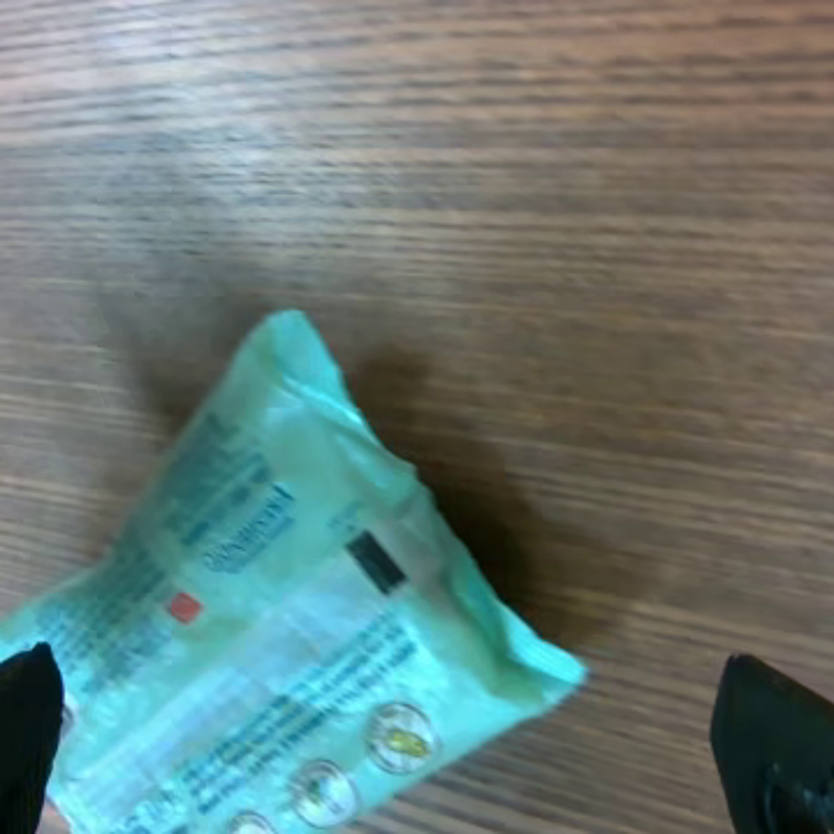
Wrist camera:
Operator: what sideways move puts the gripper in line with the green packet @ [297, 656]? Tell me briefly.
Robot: Should be 15 mm to the left.
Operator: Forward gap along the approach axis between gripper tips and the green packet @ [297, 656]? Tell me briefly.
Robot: About 27 mm.
